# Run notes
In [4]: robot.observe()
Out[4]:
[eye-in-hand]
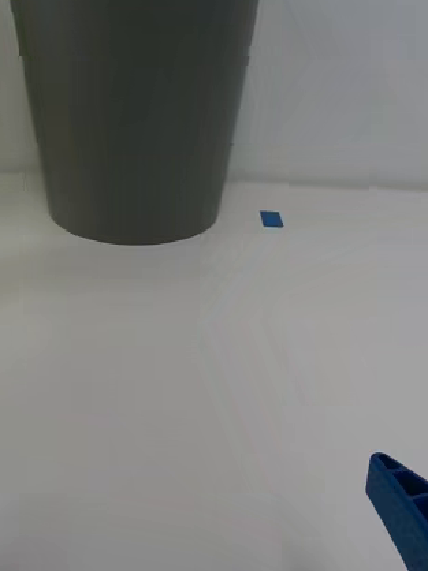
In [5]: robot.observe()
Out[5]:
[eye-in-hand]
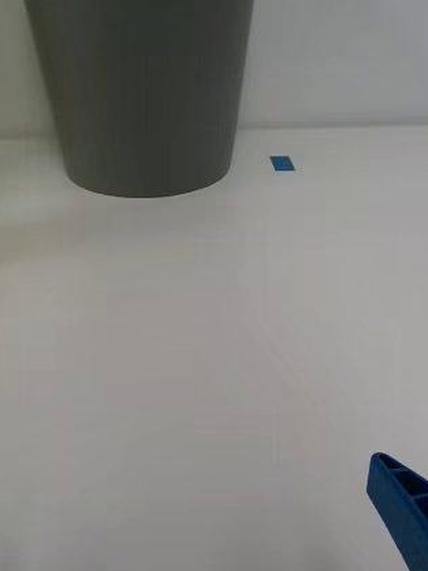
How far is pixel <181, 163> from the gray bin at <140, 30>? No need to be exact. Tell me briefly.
Straight-line distance, pixel <181, 163> to the gray bin at <140, 30>: 11 cm.
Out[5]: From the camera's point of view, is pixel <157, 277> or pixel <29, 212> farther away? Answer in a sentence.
Seen from the camera, of pixel <29, 212> and pixel <157, 277> the further one is pixel <29, 212>.
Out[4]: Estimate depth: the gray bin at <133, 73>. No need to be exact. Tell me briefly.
The gray bin at <133, 73> sits 37 cm from the camera.
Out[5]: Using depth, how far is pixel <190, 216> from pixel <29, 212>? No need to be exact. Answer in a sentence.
The vector from pixel <190, 216> to pixel <29, 212> has a length of 13 cm.
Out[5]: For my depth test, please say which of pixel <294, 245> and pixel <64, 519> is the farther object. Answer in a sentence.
Of the pair pixel <294, 245> and pixel <64, 519>, the one farther out is pixel <294, 245>.
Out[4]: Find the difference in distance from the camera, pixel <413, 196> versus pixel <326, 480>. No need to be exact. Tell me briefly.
Depth-wise, pixel <413, 196> exceeds pixel <326, 480> by 36 cm.
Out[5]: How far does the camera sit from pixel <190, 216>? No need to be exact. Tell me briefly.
The depth at pixel <190, 216> is 43 cm.
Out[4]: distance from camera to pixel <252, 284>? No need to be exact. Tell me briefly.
In camera coordinates, pixel <252, 284> has a depth of 40 cm.
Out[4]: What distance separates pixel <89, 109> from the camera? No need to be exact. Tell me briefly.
The photo places pixel <89, 109> at a depth of 39 cm.
